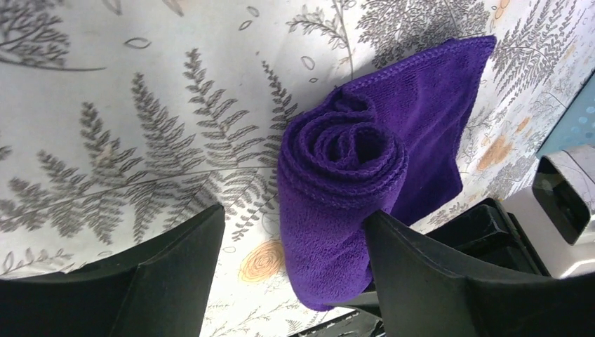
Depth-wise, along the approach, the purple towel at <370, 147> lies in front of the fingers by 2 centimeters.
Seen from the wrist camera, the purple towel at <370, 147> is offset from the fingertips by 4 centimeters to the right.
